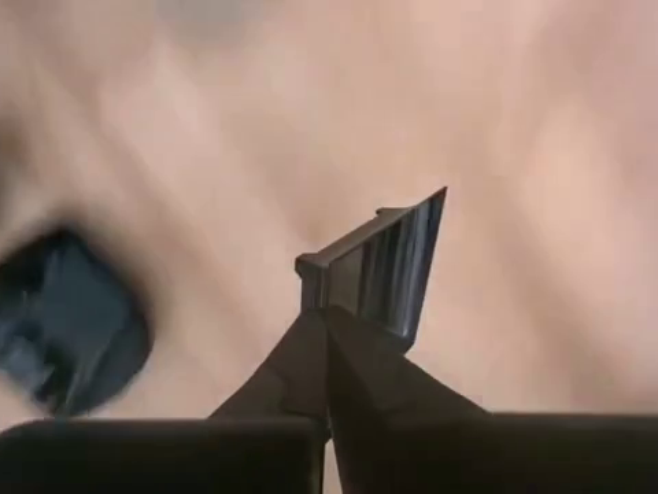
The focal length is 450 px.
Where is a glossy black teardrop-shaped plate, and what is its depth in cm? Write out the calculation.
Position in the image: (61, 334)
Endpoints: (0, 265), (125, 385)
Apparent size = √((125 - 0)² + (385 - 265)²) = 173 px
Real size ≈ 8.0 cm
Distance = focal length × real size / apparent size = 450 × 8.0 / 173 = 20.8 cm
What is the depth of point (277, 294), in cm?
23.0
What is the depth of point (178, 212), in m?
0.220
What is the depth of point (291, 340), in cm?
8.4
